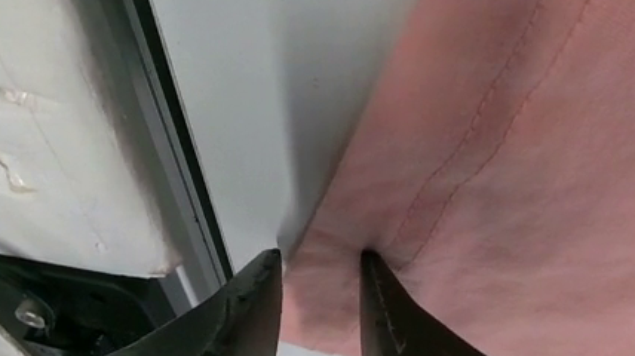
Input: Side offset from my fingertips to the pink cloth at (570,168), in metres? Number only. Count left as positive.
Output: -0.049
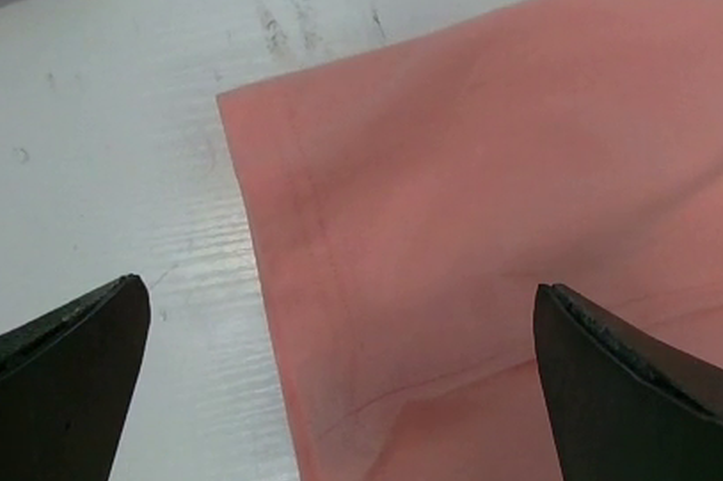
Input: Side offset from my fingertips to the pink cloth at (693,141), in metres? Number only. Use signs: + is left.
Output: -0.119
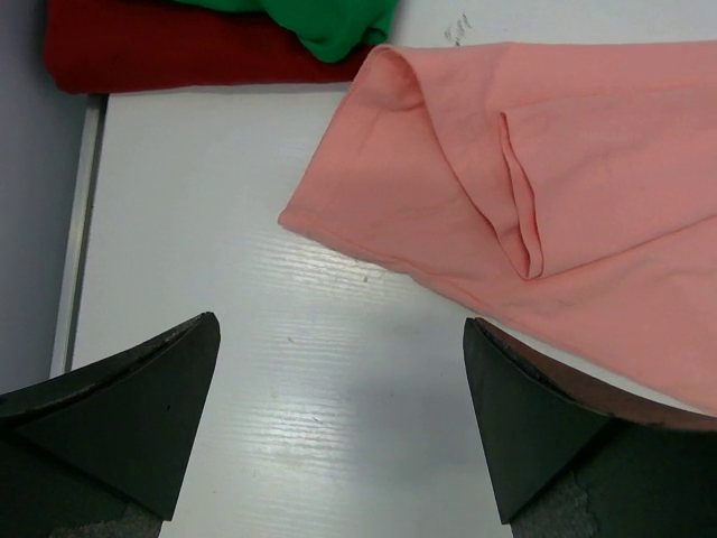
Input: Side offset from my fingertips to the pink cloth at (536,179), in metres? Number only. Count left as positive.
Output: -0.125
